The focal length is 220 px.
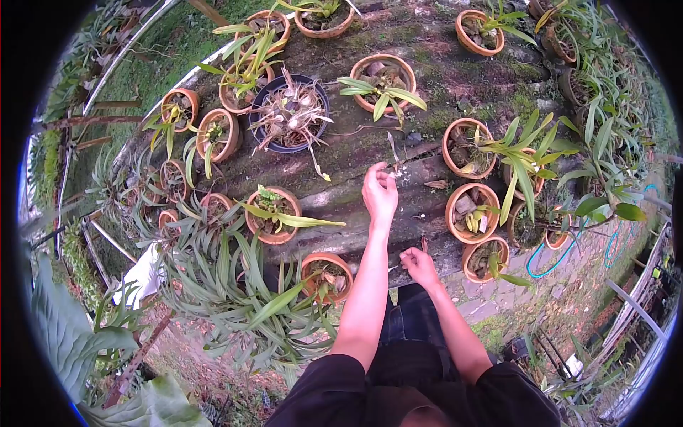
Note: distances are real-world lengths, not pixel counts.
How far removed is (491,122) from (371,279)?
1.827ft

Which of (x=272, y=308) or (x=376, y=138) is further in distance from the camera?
(x=376, y=138)

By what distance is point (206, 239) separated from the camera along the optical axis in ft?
1.61

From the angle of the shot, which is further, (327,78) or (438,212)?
(438,212)

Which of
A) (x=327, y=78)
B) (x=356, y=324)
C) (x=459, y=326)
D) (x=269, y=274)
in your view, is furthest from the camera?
(x=269, y=274)

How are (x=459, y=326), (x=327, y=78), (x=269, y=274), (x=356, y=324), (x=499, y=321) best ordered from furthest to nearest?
(x=499, y=321), (x=269, y=274), (x=327, y=78), (x=459, y=326), (x=356, y=324)

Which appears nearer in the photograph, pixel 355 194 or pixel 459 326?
pixel 459 326

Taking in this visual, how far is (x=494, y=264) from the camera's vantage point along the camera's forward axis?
464 millimetres

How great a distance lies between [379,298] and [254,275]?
0.901ft

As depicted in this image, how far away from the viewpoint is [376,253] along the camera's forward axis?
437mm

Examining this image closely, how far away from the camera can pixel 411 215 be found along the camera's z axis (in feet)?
1.97

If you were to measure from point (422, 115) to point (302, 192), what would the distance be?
0.39m

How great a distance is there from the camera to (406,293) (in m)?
0.76

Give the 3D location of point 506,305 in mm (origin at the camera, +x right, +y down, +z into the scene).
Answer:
(1209, 691, 1326)

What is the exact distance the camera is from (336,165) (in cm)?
57.5

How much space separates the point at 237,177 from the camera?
0.60 meters

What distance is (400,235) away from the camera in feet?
1.98

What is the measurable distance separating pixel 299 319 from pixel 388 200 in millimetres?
339

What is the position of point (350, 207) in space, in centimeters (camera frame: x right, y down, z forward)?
(-1.2, -3.0, 60.5)

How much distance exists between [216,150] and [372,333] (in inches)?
23.18

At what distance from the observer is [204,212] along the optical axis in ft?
1.50

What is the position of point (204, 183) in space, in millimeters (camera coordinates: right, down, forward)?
(-496, -116, 594)

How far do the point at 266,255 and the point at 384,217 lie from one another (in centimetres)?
41.8
